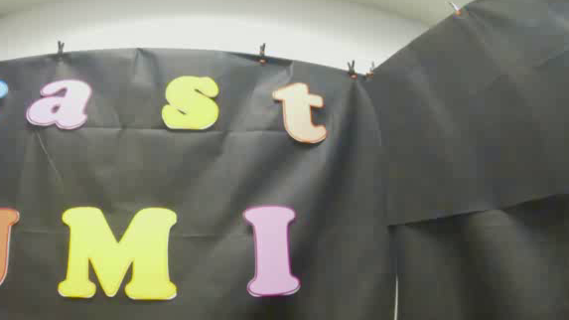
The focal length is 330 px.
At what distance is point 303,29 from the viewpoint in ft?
6.36

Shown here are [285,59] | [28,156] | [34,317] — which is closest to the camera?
[34,317]

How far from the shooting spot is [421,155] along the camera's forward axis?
1.04 metres

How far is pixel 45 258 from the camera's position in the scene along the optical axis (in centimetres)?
69.2

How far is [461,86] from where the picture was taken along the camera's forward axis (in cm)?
91.5

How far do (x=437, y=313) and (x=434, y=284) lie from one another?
10.0cm

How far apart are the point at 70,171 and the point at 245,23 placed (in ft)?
4.60

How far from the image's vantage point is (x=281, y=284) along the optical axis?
2.940 ft

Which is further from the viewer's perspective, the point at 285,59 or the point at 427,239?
the point at 285,59

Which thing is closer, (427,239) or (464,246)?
(464,246)

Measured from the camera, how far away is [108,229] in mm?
819

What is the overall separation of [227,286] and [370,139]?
0.84 m

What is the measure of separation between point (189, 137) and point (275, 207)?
1.280ft

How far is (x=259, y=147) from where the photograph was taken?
109.7cm

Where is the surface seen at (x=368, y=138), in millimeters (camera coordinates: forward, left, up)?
(1276, -343, 111)

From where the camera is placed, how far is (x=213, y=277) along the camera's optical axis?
0.85 meters

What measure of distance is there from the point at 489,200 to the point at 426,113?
42.5 centimetres

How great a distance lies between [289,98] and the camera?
4.133 ft

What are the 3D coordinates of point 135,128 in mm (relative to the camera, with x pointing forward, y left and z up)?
(1010, 492, 142)

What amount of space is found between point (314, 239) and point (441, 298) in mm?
467

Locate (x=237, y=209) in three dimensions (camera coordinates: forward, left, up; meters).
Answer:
(0.980, 0.145, -0.173)

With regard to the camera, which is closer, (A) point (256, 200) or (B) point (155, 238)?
(B) point (155, 238)

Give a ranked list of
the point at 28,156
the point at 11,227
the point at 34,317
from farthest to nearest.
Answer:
the point at 28,156 → the point at 11,227 → the point at 34,317
